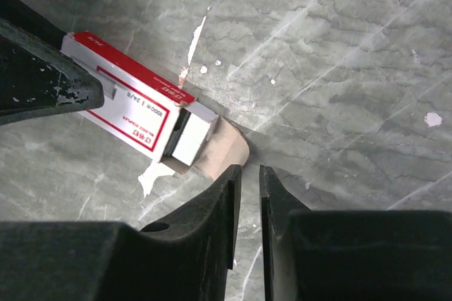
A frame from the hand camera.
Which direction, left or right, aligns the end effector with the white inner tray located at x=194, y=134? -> left
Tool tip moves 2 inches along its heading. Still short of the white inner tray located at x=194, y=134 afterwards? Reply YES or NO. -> NO
